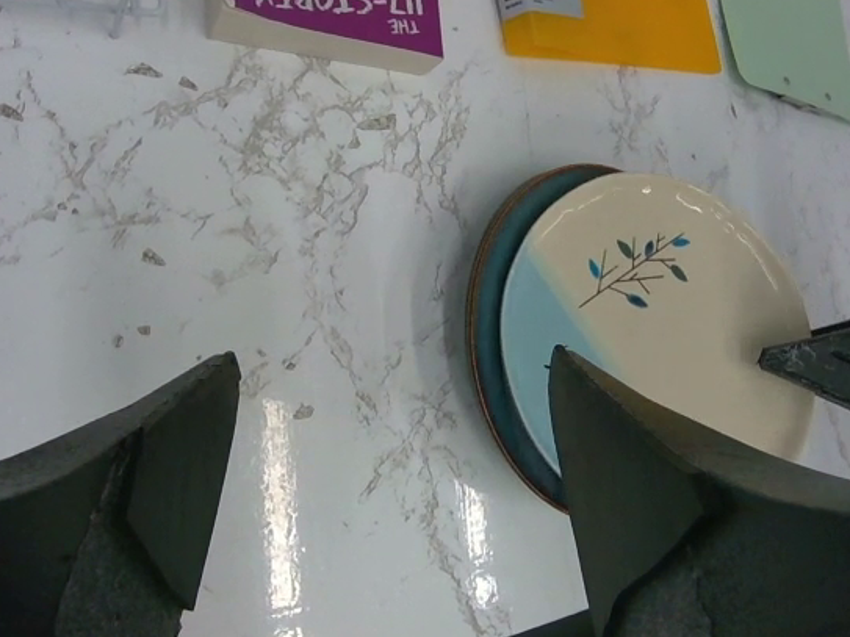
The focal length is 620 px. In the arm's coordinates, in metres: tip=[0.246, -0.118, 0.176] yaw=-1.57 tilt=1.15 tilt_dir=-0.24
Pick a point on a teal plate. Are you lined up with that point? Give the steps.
Teal plate: at (537, 194)
Spot straight below the gripper: (229, 393)
Offset right in the picture ~ 0.162 m
Offset up in the picture ~ 0.115 m
Picture right, in the arm's axes = (cos(yaw), sin(yaw)) = (cos(-1.57), sin(-1.57)) = (0.001, -1.000)
Picture up, in the arm's axes = (-sin(yaw), cos(yaw)) = (1.000, 0.001)
Move = offset right * picture right + offset up * picture up = 0.162 * (0.001, -1.000) + 0.115 * (1.000, 0.001) = (0.115, -0.162) m
Target = tip + move = (0.246, -0.118) + (0.115, -0.162) = (0.361, -0.280) m
Length of the move = sqrt(0.115**2 + (-0.162)**2) = 0.199 m
Lined up (within 0.02 m)? 0.199 >= 0.02, so no
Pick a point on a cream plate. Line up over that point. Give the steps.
Cream plate: at (637, 273)
Spot straight below the gripper: (229, 393)
Offset right in the picture ~ 0.231 m
Offset up in the picture ~ 0.075 m
Picture right, in the arm's axes = (cos(yaw), sin(yaw)) = (cos(-1.57), sin(-1.57)) = (0.001, -1.000)
Picture up, in the arm's axes = (-sin(yaw), cos(yaw)) = (1.000, 0.001)
Move = offset right * picture right + offset up * picture up = 0.231 * (0.001, -1.000) + 0.075 * (1.000, 0.001) = (0.075, -0.231) m
Target = tip + move = (0.246, -0.118) + (0.075, -0.231) = (0.321, -0.349) m
Length of the move = sqrt(0.075**2 + (-0.231)**2) = 0.243 m
Lined up before moving (within 0.02 m)? 0.243 >= 0.02, so no
